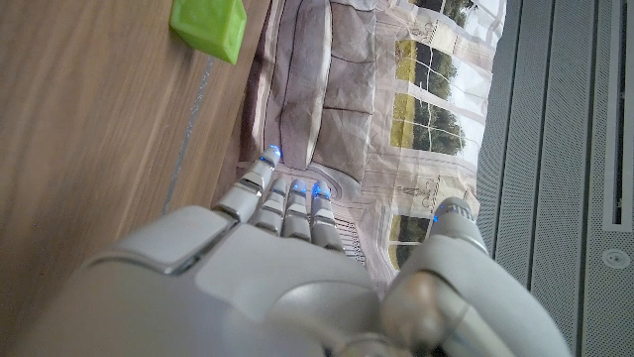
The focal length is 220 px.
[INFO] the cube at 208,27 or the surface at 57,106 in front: The surface at 57,106
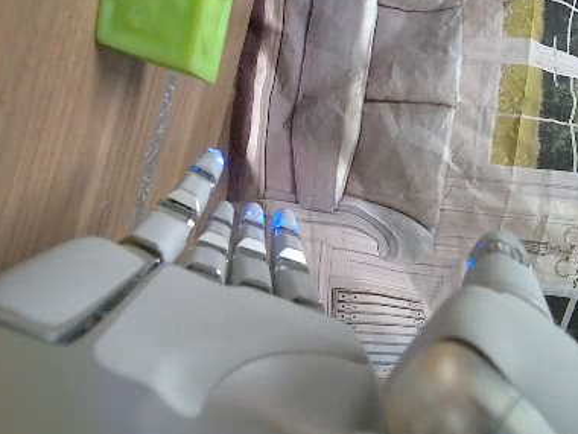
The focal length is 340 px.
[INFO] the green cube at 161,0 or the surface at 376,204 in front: The green cube at 161,0
